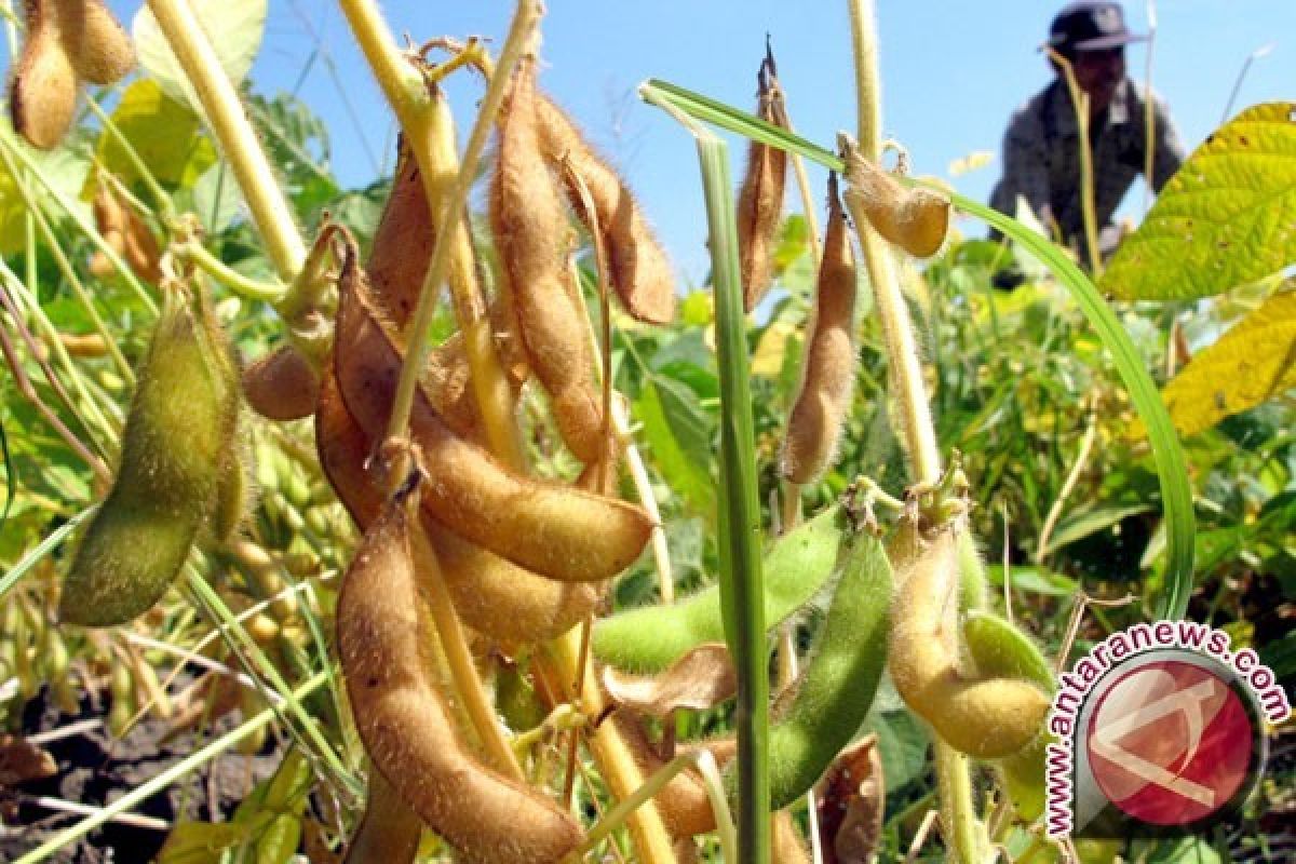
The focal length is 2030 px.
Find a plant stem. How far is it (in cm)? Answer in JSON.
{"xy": [1084, 160], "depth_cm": 62.6}
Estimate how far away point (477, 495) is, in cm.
23.2
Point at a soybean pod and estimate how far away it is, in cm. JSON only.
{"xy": [473, 470], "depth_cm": 23.3}
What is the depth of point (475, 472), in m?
0.233
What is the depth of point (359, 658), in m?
0.224
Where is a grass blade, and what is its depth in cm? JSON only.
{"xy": [1083, 297], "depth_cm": 26.7}
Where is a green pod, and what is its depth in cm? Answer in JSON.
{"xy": [158, 470], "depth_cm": 25.0}
